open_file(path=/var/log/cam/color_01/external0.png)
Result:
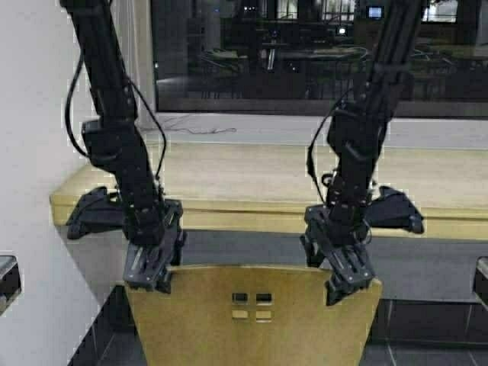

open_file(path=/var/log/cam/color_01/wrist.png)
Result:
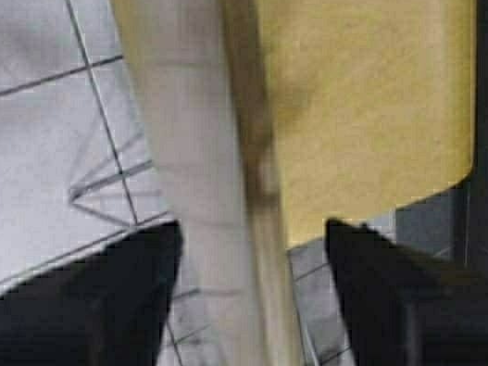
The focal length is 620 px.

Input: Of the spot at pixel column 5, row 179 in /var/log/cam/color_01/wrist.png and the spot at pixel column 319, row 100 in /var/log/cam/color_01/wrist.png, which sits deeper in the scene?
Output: The spot at pixel column 5, row 179 in /var/log/cam/color_01/wrist.png
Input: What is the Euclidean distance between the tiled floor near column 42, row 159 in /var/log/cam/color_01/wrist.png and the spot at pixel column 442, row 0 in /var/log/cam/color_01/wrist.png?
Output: 59.5 centimetres
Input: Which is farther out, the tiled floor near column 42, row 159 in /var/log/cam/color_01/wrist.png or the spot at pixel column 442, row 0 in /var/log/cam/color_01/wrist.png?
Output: The tiled floor near column 42, row 159 in /var/log/cam/color_01/wrist.png
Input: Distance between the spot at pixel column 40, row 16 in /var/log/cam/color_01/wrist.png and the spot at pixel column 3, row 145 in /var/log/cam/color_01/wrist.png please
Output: 18.6 centimetres
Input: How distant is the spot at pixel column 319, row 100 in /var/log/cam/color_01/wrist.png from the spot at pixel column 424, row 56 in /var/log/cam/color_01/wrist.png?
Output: 11.7 centimetres
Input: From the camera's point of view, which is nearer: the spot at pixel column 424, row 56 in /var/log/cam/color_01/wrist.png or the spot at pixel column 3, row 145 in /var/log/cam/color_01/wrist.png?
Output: The spot at pixel column 424, row 56 in /var/log/cam/color_01/wrist.png
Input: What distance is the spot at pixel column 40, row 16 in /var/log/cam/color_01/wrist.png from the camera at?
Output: 84.9 centimetres
